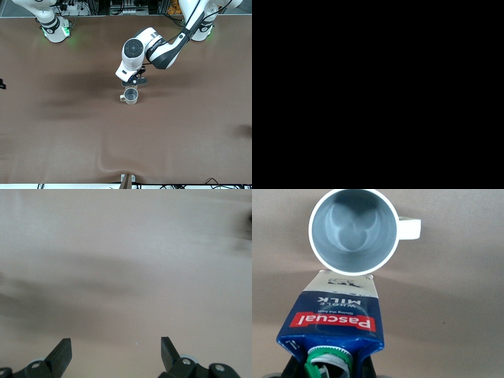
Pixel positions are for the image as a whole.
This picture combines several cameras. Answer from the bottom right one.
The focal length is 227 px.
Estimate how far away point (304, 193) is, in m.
0.285
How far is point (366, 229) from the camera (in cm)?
29.1
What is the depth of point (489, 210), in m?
0.284
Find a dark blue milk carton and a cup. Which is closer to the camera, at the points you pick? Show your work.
Dark blue milk carton: pixel (333, 320), depth ≈ 15.7 cm
Cup: pixel (353, 229), depth ≈ 29.3 cm
Comparison: 15.7 < 29.3
Closer to the camera: dark blue milk carton
